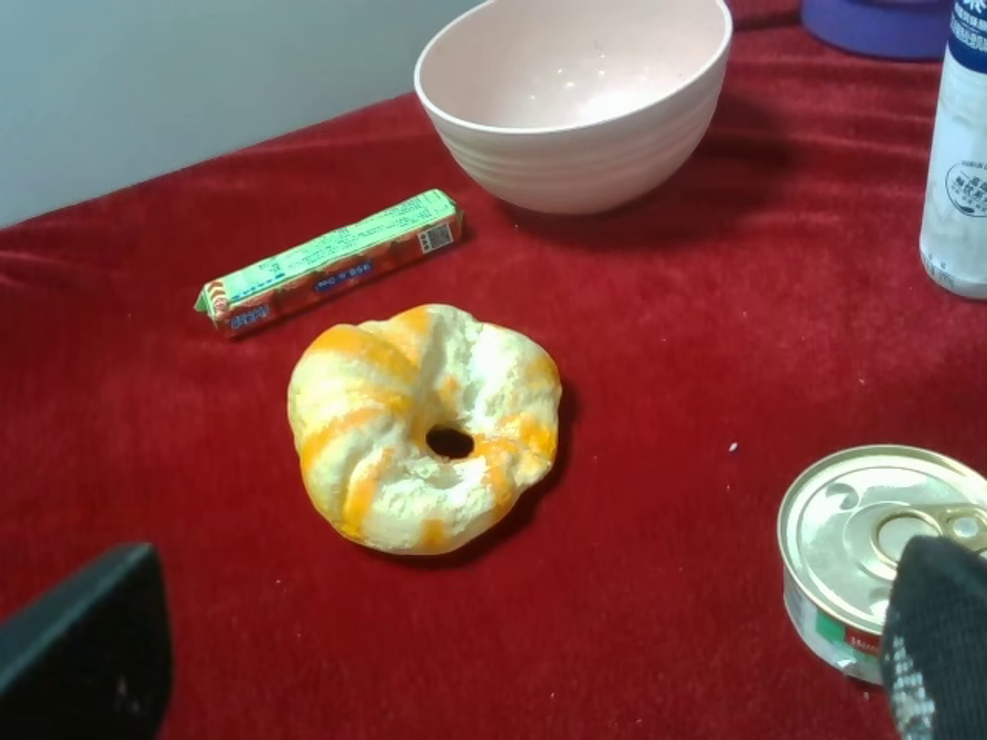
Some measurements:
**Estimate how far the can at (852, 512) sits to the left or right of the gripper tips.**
10.1 centimeters right

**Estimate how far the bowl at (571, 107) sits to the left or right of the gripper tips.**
3.7 centimeters right

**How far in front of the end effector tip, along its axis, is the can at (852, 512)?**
13.8 centimeters

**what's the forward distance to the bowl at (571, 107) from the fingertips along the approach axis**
42.5 centimeters

